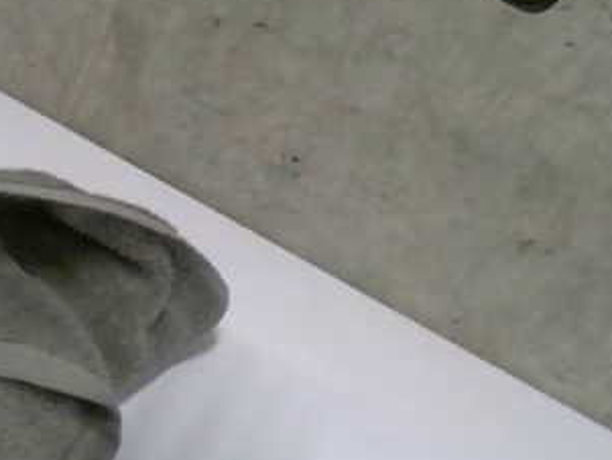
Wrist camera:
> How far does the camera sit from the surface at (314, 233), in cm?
71.7 centimetres.
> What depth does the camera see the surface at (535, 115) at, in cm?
64.8 centimetres.
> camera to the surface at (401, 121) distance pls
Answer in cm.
67.0 centimetres.
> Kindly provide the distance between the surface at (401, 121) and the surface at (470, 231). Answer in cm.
10.8 centimetres.
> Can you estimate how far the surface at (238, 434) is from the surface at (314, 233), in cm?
28.0 centimetres.
